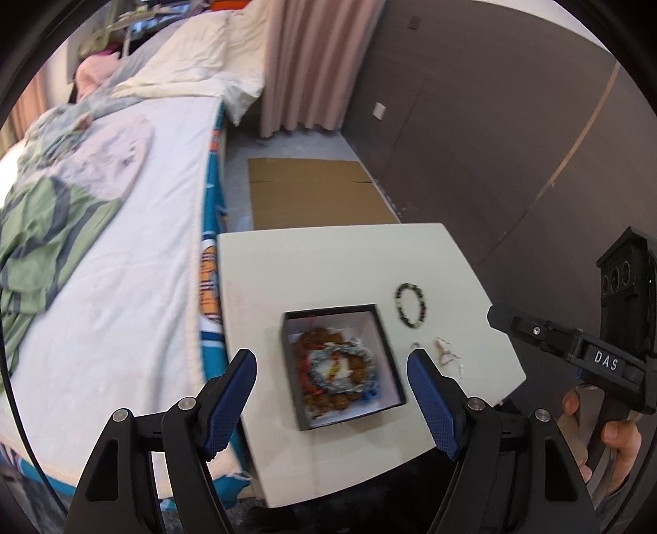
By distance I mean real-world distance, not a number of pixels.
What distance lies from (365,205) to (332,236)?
34.99 inches

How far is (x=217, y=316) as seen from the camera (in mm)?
292

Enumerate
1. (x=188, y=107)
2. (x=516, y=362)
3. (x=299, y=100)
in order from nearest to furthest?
(x=516, y=362) < (x=188, y=107) < (x=299, y=100)

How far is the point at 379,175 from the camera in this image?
1310 mm

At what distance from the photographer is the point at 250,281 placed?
32.2 centimetres

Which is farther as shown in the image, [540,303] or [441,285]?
[540,303]

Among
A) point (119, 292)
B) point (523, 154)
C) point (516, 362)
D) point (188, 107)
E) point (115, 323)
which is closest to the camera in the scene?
point (115, 323)

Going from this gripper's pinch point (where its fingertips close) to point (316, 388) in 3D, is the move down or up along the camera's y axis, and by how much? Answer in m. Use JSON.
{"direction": "down", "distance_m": 0.072}

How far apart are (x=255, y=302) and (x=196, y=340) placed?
8.9cm

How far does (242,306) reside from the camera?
0.987 ft

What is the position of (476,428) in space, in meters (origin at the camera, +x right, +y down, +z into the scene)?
(0.046, 0.045, 0.061)

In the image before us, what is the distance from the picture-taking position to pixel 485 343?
357 millimetres

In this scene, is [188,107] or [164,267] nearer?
[164,267]

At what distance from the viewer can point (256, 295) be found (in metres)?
0.31

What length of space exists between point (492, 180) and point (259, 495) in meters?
0.99

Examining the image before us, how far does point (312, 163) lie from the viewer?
133.5 centimetres

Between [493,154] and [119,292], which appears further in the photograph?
[493,154]

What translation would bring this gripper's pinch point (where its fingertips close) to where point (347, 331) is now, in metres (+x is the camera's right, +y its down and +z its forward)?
(0.021, 0.021, 0.174)

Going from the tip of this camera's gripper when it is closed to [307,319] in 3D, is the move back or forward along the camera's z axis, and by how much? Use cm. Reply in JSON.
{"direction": "forward", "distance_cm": 13.7}

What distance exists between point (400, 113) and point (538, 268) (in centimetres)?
98.5

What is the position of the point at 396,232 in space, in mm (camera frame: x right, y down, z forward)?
(122, -97, 448)

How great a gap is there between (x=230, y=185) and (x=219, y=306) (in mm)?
998

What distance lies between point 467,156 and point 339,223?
61.6 centimetres

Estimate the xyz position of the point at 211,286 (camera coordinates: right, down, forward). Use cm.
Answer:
(-15.9, 0.2, 31.0)

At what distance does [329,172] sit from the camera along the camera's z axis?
1315 mm

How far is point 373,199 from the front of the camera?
49.83 inches

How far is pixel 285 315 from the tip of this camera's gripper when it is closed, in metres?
0.12
